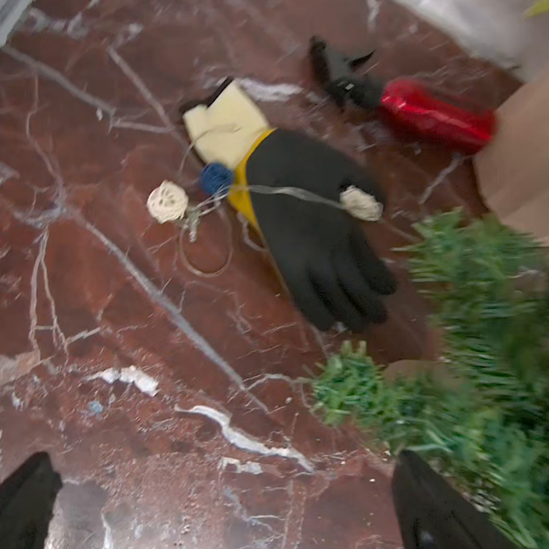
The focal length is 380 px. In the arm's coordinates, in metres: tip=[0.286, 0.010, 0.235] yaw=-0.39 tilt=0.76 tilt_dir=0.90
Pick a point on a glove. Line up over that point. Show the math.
Glove: pixel (335, 276)
Spot straight below the gripper: (149, 394)
Error right in the picture ~ 0.154 m
Error up in the picture ~ 0.090 m
Picture right, in the arm's axes = (cos(yaw), sin(yaw)) = (cos(-0.39), sin(-0.39)) = (0.925, -0.380)
Picture up, in the arm's axes = (-sin(yaw), cos(yaw)) = (0.380, 0.925)
Move = error right * picture right + error up * picture up = 0.154 * (0.925, -0.380) + 0.090 * (0.380, 0.925) = (0.177, 0.025) m
Goal = tip + move = (0.286, 0.010) + (0.177, 0.025) = (0.463, 0.035) m
Length of the move = sqrt(0.177**2 + 0.025**2) = 0.179 m
Lined up already (within 0.02 m)? 0.179 >= 0.02, so no
